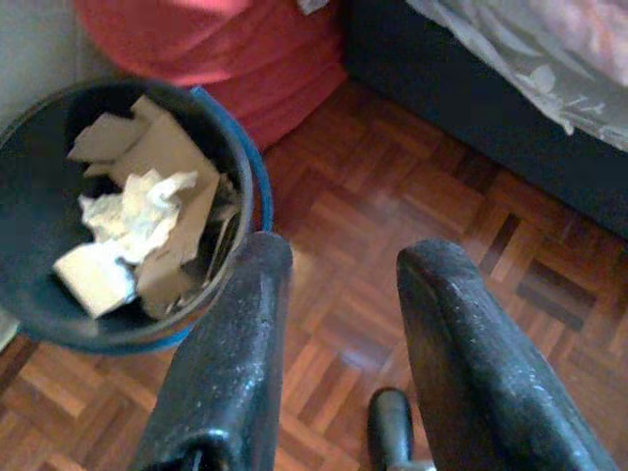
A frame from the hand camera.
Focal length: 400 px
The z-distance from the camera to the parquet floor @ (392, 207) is 728 mm.
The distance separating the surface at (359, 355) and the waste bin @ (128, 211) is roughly 429 mm.
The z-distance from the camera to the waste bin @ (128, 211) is 546 mm.
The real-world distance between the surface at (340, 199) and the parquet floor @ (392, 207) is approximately 97 mm.
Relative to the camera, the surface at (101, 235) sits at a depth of 555 mm.
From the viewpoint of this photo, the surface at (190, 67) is 461 mm away.
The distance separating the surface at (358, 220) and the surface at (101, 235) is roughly 419 mm.
